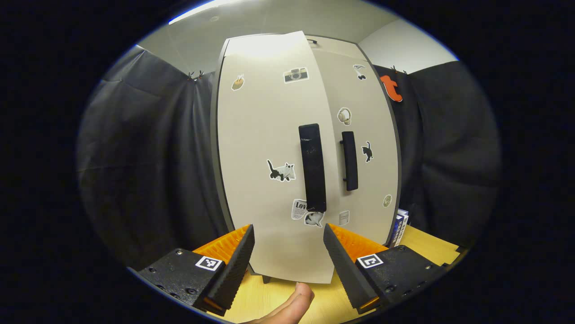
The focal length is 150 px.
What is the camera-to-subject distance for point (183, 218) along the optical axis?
0.53 m

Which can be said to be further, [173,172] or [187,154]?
[187,154]

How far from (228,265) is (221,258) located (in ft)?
0.04

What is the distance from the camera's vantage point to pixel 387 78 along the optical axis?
680 mm

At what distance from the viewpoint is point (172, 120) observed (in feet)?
1.76

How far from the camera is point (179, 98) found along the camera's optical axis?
0.57 m

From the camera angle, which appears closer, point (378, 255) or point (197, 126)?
point (378, 255)

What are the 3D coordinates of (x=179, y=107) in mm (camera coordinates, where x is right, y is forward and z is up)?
(-615, 587, 370)

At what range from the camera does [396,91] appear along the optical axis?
27.30 inches

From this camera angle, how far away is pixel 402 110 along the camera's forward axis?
2.249 ft

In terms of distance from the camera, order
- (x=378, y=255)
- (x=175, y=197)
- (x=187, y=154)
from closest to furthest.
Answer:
(x=378, y=255)
(x=175, y=197)
(x=187, y=154)

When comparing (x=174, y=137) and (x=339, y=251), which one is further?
(x=174, y=137)

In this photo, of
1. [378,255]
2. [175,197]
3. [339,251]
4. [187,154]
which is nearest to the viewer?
[378,255]

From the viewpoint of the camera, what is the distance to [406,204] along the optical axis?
0.72 metres

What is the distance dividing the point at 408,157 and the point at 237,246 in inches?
41.48

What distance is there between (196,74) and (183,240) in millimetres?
1188

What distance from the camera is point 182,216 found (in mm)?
531

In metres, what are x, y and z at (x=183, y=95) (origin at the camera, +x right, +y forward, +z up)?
(-0.629, 0.595, 0.474)

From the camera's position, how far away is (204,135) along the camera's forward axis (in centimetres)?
69.5

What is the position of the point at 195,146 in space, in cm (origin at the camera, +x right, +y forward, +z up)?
(-51.4, 68.1, 11.7)

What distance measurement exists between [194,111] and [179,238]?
0.79 meters

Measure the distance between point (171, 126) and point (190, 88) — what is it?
1.216ft

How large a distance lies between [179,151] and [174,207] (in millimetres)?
332
